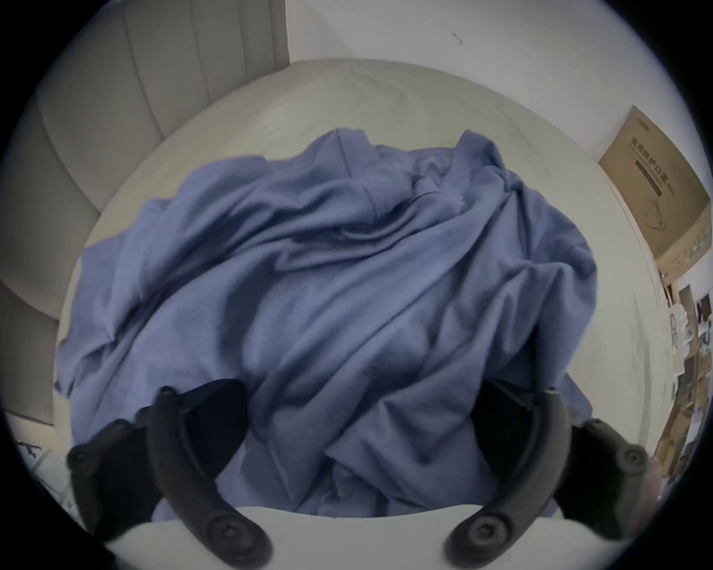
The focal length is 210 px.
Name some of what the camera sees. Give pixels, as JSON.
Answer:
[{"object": "shirt", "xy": [347, 290]}]

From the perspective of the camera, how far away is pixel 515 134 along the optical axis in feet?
0.634

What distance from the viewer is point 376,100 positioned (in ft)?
0.609

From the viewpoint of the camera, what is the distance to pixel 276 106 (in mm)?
182

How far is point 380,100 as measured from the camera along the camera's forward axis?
0.186 metres
